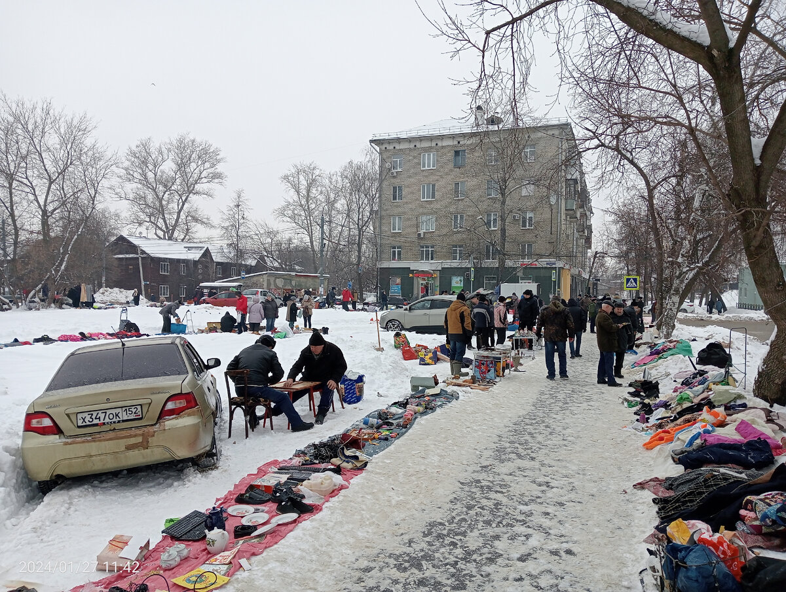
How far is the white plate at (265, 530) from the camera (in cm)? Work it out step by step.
Opposite edges: (250, 535), (276, 525)
True span ≈ 23.1 cm
Apparent span = √((276 − 250)² + (535 − 525)²) = 28 px
Focal length ≈ 540 px
Distance = focal length × true span ÷ apparent span = 540 × 23.1 ÷ 28 = 445.5 cm
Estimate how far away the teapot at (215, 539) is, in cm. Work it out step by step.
Opposite edges: (216, 527), (216, 554)
True span ≈ 20.4 cm
Apparent span = 554 − 527 = 27 px
Distance = focal length × true span ÷ apparent span = 540 × 20.4 ÷ 27 = 408.0 cm
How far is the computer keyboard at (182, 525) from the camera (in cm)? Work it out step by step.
Opposite edges: (166, 534), (205, 513)
True span ≈ 37.7 cm
Apparent span = √((205 − 166)² + (534 − 513)²) = 44 px
Distance = focal length × true span ÷ apparent span = 540 × 37.7 ÷ 44 = 462.7 cm
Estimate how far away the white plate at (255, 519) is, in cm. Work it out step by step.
Opposite edges: (241, 519), (269, 517)
True span ≈ 24.1 cm
Apparent span = √((269 − 241)² + (519 − 517)²) = 28 px
Distance = focal length × true span ÷ apparent span = 540 × 24.1 ÷ 28 = 464.8 cm
